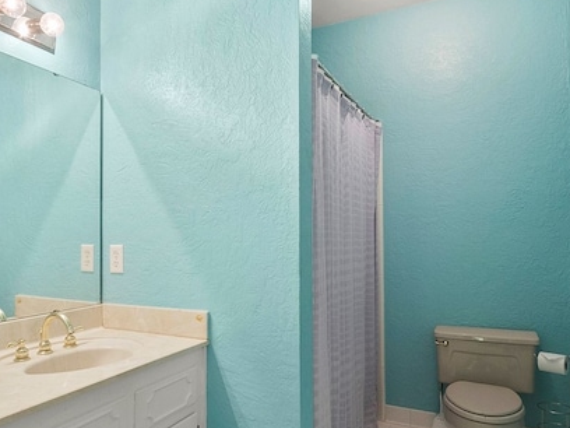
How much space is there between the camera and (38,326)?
4.92 ft

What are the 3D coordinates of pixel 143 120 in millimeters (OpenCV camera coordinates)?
(-581, -377, 1734)

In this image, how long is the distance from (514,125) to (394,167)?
0.69 meters

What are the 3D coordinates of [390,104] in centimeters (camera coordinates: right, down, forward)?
(67, -70, 291)

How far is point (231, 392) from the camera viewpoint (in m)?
1.54

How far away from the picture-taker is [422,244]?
9.22 ft

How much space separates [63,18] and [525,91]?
244cm

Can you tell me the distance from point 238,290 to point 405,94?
75.6 inches

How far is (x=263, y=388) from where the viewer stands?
1.50m

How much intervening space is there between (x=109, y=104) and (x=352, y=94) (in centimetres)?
172

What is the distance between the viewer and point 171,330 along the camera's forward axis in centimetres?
162

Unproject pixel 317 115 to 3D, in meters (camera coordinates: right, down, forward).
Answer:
(0.13, -0.41, 1.84)

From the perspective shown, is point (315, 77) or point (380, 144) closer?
point (315, 77)

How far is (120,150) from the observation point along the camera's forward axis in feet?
5.77

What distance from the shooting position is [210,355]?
1.57 metres

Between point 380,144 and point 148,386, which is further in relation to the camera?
point 380,144

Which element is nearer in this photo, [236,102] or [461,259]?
[236,102]

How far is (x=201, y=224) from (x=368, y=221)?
135 centimetres

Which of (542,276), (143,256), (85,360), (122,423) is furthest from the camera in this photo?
(542,276)

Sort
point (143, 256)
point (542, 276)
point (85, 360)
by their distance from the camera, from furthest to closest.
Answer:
point (542, 276) → point (143, 256) → point (85, 360)

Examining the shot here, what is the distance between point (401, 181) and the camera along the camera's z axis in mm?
2873

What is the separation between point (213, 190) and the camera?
1.60 metres

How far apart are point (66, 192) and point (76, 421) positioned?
0.97m
